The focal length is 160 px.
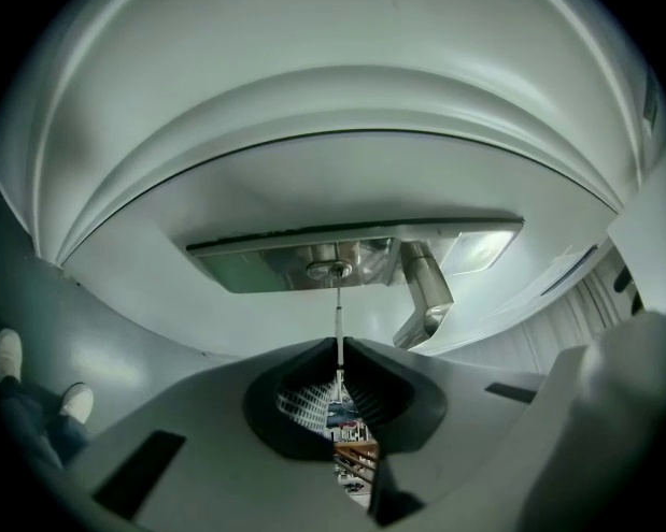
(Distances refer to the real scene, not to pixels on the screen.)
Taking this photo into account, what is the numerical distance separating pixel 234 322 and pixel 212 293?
0.391 ft

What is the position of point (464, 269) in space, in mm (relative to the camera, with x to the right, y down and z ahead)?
(138, 4, 144)

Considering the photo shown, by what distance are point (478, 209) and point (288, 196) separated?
0.465 feet

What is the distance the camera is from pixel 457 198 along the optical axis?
0.09m

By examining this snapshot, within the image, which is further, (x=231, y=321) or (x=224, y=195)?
(x=231, y=321)

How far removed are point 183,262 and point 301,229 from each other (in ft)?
0.46

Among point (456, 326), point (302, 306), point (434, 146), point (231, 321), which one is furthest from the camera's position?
point (456, 326)

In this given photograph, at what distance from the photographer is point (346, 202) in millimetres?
97

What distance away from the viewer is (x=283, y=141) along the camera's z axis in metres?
0.07

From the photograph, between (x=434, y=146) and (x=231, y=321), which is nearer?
(x=434, y=146)

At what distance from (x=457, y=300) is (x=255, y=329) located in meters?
0.40

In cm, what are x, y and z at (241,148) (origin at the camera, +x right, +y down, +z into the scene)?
(-4.7, -6.0, 6.6)

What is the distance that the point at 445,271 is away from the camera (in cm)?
14.3

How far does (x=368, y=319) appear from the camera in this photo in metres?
0.29

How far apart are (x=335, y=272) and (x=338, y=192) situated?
66 millimetres

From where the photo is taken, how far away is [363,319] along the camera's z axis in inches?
11.21

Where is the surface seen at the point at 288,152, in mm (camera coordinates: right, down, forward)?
(-23, -58, 71)

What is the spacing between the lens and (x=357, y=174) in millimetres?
82

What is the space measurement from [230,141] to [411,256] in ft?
0.45

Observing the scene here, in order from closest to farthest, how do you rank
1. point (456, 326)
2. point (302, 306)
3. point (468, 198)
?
1. point (468, 198)
2. point (302, 306)
3. point (456, 326)

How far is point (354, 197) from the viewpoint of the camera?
0.09m

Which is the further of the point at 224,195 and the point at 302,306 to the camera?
the point at 302,306

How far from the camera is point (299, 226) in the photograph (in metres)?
0.11
